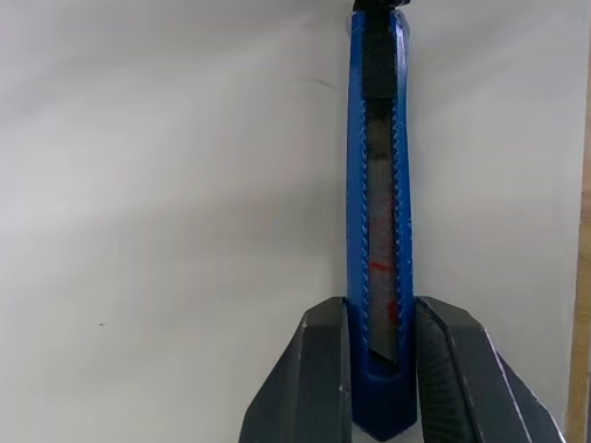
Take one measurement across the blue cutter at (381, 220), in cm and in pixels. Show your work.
Real size ≈ 1.4 cm
Endpoints: (345, 221), (410, 220)
Apparent size = √((410 - 345)² + (221 - 220)²) = 65 px
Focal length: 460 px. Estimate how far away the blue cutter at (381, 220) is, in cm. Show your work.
Depth = focal length · real size / apparent size = 460 · 1.4 / 65 = 9.9 cm
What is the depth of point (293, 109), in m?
0.114
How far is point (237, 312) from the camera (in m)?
0.102
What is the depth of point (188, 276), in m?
0.103
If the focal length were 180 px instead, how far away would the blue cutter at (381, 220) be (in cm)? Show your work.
Depth = focal length · real size / apparent size = 180 · 1.4 / 65 = 3.9 cm
